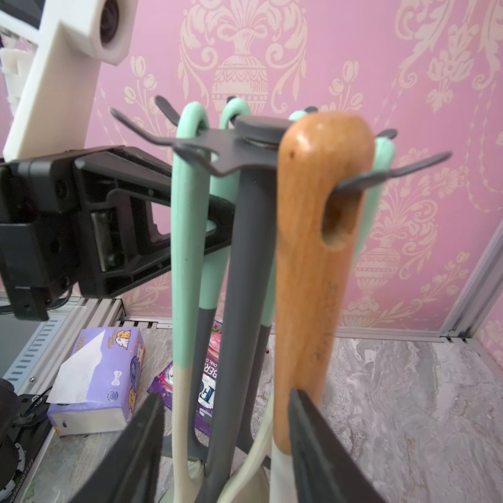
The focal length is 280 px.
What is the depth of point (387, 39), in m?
0.365
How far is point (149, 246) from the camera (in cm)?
16.0
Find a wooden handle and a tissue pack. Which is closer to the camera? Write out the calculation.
Wooden handle: pixel (328, 143), depth ≈ 5.6 cm
Tissue pack: pixel (104, 413), depth ≈ 37.8 cm
Depths: 5.6 < 37.8
Closer to the camera: wooden handle
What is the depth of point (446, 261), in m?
0.533
